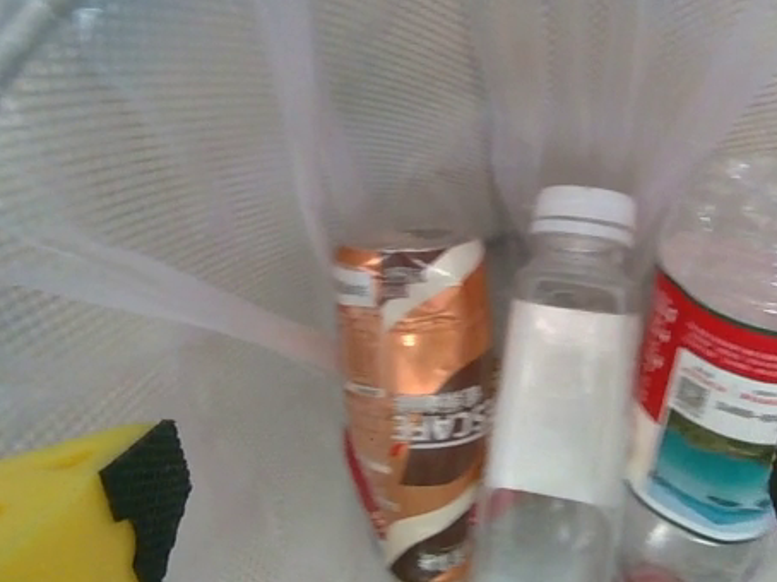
Viewed through the wrist-mounted camera, the lined bin located at (137, 136) is displaced vertically from the gripper's boresight by 1.9 cm up.
To be level with the lined bin located at (137, 136), the gripper must still advance 7.6 cm.
In the photo, the lined bin located at (137, 136) is found to the left of the gripper.
